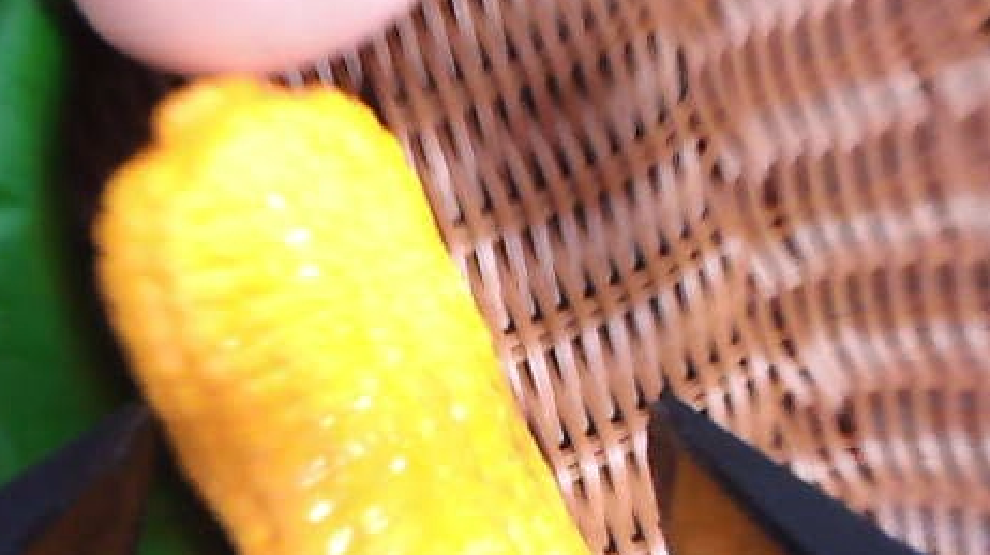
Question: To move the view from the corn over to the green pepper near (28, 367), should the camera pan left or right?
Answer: Left.

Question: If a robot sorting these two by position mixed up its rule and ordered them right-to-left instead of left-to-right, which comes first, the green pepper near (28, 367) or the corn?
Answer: The corn.

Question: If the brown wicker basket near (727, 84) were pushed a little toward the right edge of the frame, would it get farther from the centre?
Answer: Yes.

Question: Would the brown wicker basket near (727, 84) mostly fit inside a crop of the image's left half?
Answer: No.

